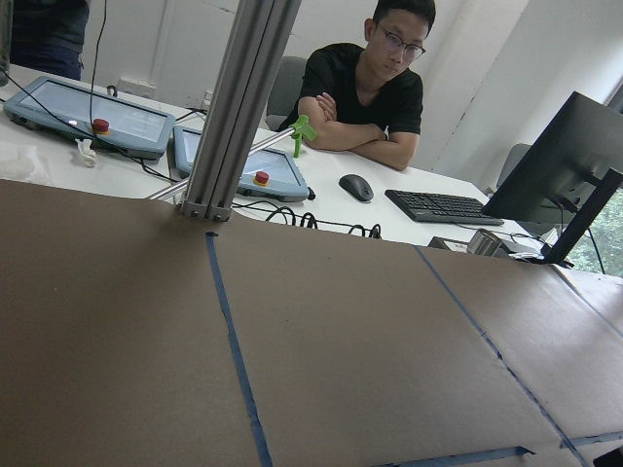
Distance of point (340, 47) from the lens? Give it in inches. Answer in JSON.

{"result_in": 59.1}

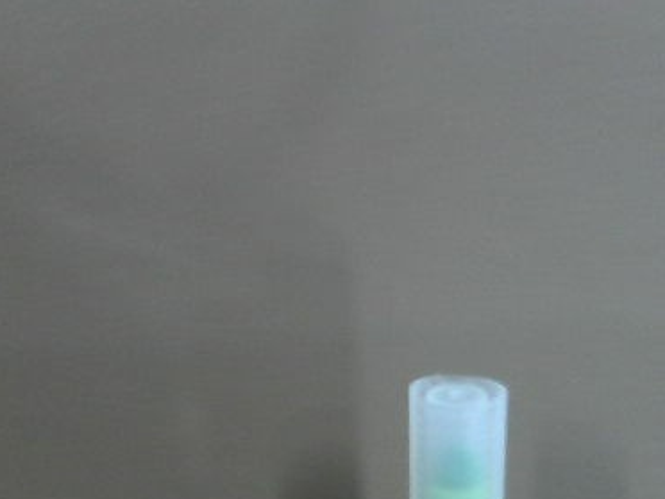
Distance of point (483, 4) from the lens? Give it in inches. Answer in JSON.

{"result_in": 6.2}

